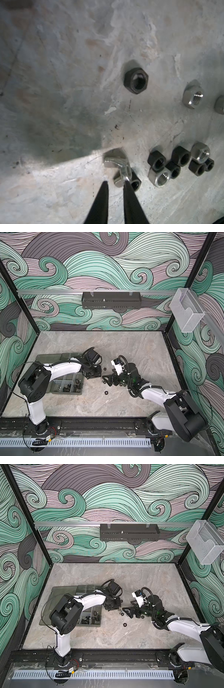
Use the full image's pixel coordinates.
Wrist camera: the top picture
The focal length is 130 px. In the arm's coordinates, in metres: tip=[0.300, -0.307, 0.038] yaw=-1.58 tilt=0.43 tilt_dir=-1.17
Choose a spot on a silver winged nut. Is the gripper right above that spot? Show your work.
Silver winged nut: pixel (116, 165)
Spot straight below the gripper: (103, 165)
Error right in the picture ≈ 0.011 m
Error up in the picture ≈ 0.001 m
Picture right, in the arm's axes = (cos(yaw), sin(yaw)) = (cos(-1.58), sin(-1.58)) = (-0.009, -1.000)
Picture up, in the arm's axes = (-sin(yaw), cos(yaw)) = (1.000, -0.009)
Move = error right × picture right + error up × picture up = 0.011 × (-0.009, -1.000) + 0.001 × (1.000, -0.009) = (0.001, -0.011) m
New position = tip + move = (0.300, -0.307) + (0.001, -0.011) = (0.301, -0.318) m
Length of the move = √(0.001² + (-0.011)²) = 0.011 m
Lined up (within 0.02 m)? 0.011 < 0.02, so yes
